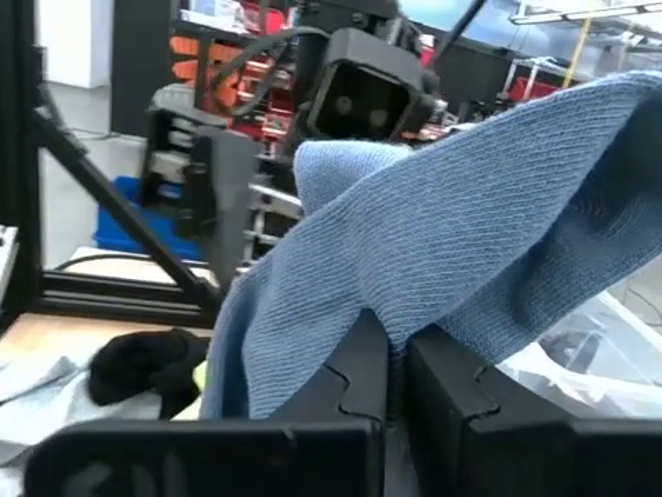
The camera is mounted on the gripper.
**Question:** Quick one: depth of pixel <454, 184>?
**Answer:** 92 mm.

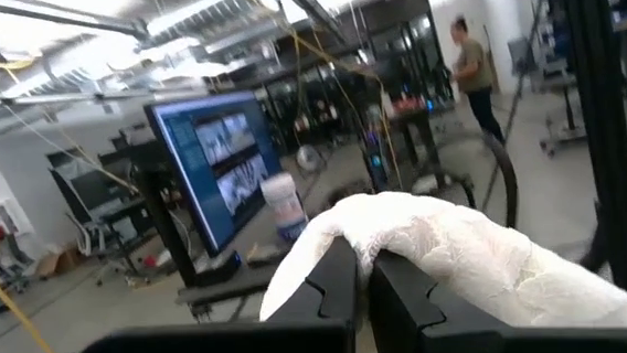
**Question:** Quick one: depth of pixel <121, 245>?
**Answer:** 4310 mm.

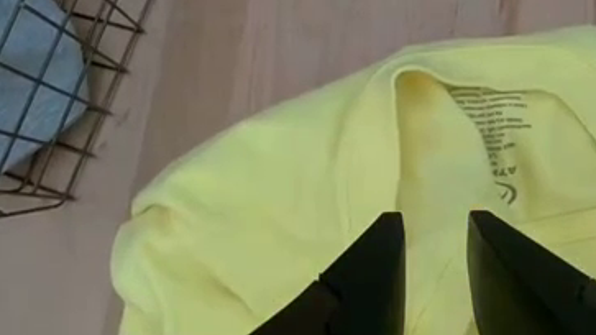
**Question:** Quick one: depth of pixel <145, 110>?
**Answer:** 310 mm.

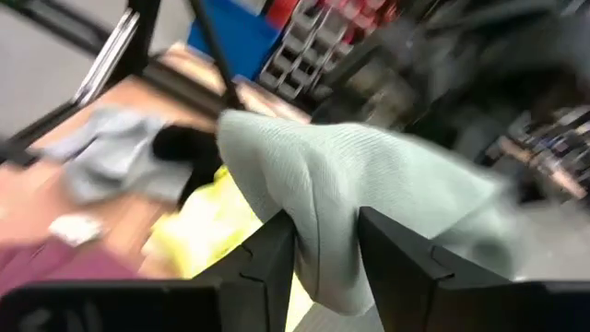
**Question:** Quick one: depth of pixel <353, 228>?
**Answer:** 100 mm.

